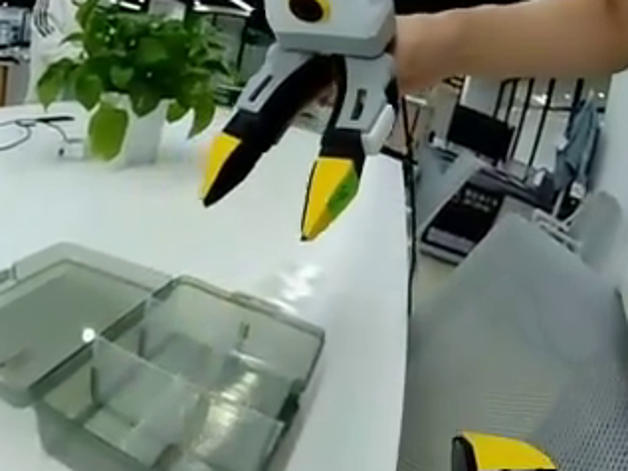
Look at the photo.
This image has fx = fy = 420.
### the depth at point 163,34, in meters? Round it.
0.59

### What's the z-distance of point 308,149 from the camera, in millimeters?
1345

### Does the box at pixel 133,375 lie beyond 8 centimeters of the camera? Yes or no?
Yes.

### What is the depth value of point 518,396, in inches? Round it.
9

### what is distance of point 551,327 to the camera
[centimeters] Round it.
26

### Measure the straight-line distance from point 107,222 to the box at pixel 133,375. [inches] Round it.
12

